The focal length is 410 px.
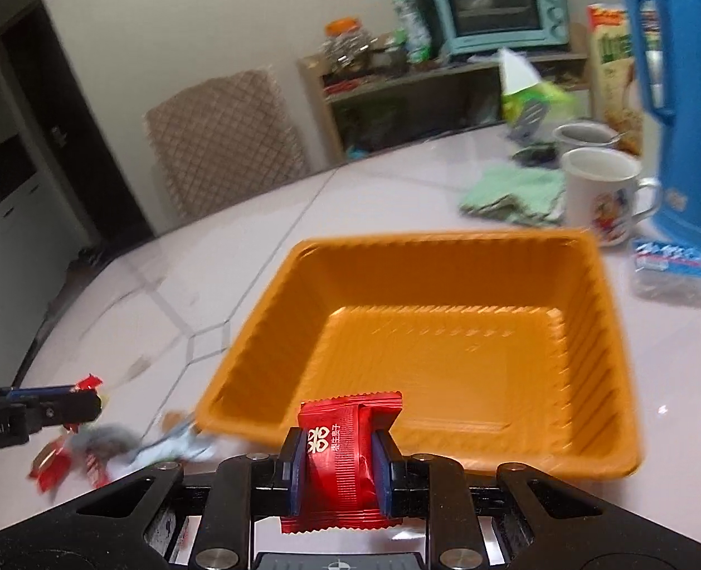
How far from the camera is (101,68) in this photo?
113.8 cm

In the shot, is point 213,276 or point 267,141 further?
point 267,141

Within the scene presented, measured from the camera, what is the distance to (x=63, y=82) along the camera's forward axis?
2.238 m

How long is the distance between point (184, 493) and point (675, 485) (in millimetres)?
284

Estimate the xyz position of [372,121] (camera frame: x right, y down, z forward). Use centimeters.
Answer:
(8.1, -59.3, 142.8)

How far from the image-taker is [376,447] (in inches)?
4.31

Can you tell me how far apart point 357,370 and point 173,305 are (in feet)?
0.959

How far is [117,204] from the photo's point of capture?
9.185ft

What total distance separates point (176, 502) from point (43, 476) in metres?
0.367

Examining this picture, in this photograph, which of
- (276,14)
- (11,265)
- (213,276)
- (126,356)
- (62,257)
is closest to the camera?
(126,356)

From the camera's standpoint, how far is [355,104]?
1.404 metres

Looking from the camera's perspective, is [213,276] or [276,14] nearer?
[213,276]

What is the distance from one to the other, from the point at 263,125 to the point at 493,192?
91.1 centimetres

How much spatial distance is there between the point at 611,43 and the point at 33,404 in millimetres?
722

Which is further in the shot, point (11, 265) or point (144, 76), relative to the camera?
point (11, 265)

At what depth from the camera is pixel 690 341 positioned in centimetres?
26.4

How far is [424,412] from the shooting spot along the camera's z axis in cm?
28.9

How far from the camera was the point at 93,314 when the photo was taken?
1.850 ft

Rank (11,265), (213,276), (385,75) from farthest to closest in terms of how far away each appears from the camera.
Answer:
1. (11,265)
2. (385,75)
3. (213,276)

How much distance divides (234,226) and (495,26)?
41.07 inches

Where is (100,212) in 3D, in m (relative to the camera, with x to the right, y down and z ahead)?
(-1.940, -0.628, 2.818)

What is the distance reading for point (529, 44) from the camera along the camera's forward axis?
108.1 cm

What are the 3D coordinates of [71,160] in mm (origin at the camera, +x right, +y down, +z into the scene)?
(-2091, -1024, 2558)
